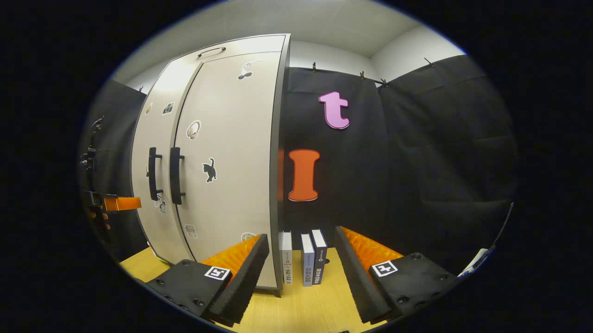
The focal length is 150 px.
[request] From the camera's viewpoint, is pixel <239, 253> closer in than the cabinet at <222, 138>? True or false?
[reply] True.
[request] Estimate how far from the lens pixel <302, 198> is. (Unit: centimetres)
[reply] From where the picture was taken, pixel <302, 198> is about 71.5 cm away.
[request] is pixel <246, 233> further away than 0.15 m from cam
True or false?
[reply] True.
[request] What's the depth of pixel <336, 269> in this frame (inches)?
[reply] Pixel <336, 269> appears at a camera distance of 20.5 in.
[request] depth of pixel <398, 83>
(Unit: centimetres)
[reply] Pixel <398, 83> sits 63.6 cm from the camera.
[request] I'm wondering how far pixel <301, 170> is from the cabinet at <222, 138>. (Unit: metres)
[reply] Going straight from the cabinet at <222, 138> to pixel <301, 170> covers 0.479 m.
